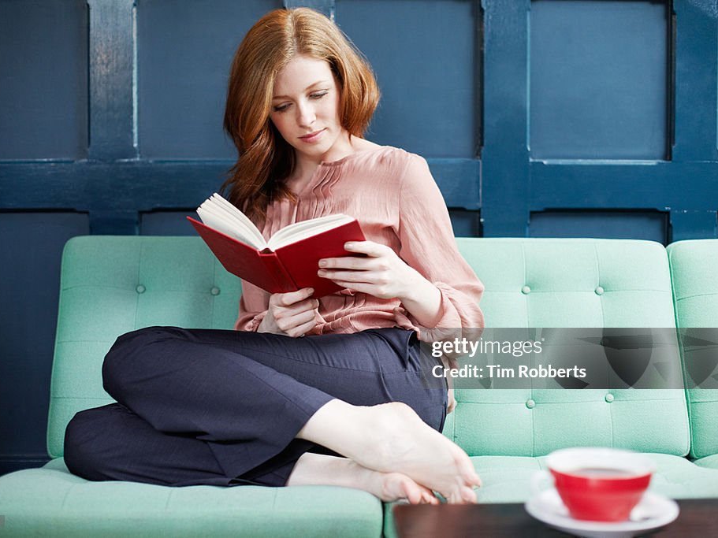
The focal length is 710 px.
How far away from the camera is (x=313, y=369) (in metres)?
1.27

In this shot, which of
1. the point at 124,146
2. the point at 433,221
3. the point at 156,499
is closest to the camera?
the point at 156,499

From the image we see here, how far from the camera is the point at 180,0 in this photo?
6.42 feet

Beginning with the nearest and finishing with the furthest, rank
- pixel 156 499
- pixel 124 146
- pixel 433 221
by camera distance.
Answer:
pixel 156 499 < pixel 433 221 < pixel 124 146

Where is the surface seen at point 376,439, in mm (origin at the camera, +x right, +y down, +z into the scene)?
(26, 259, 1082)

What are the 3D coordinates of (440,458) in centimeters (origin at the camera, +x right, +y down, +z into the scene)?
(12, 28, 104)

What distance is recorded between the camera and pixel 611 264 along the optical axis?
1627 millimetres

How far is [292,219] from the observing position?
61.7 inches

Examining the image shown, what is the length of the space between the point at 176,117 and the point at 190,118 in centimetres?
4

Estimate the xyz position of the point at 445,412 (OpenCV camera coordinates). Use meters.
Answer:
(0.17, 0.28, 1.40)

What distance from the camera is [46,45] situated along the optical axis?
196 cm

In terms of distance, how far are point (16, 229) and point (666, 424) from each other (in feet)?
5.69

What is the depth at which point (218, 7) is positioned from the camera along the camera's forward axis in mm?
1960

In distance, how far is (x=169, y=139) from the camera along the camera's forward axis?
1.98 metres

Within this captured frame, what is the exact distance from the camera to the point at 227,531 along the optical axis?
1.10 m

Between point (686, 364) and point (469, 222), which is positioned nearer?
point (686, 364)

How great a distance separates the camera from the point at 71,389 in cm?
154

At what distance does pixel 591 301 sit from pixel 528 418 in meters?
0.30

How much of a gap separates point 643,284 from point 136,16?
4.89 feet

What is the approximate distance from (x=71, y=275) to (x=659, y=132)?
62.6 inches

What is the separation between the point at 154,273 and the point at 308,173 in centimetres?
43

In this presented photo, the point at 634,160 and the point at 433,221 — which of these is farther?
the point at 634,160

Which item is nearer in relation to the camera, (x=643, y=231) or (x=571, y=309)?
(x=571, y=309)
